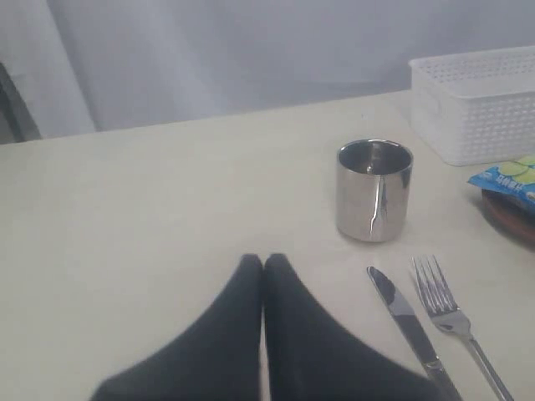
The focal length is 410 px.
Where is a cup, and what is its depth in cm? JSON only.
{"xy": [375, 189], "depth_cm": 34.2}
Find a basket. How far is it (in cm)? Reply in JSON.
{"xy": [476, 102], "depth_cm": 42.5}
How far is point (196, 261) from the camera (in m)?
0.379
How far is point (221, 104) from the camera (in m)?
0.945
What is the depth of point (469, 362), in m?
0.276
